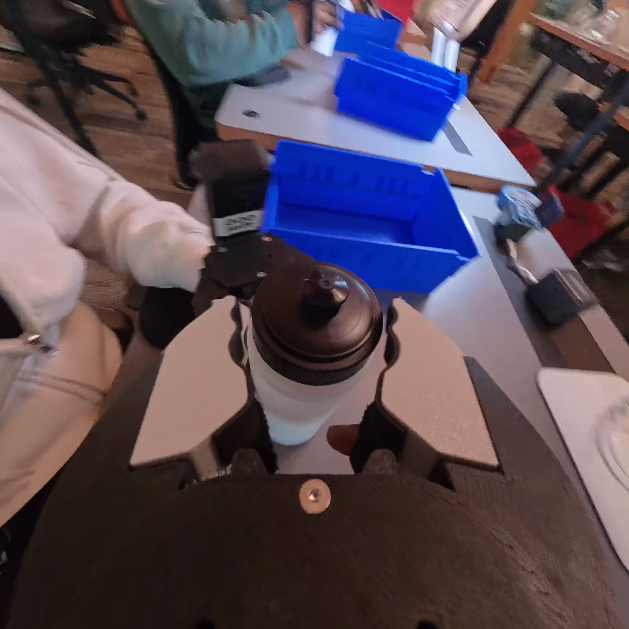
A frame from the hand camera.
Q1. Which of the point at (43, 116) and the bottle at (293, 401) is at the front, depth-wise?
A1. The closer one is the bottle at (293, 401).

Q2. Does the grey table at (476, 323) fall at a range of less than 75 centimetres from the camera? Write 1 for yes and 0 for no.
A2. 1

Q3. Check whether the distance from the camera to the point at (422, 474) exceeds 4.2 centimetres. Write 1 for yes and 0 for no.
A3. 1

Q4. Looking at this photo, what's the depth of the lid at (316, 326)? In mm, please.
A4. Looks like 117 millimetres.

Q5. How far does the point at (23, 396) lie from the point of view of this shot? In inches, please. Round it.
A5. Maybe 9 inches.

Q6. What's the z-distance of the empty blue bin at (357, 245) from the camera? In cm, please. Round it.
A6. Roughly 33 centimetres from the viewpoint.

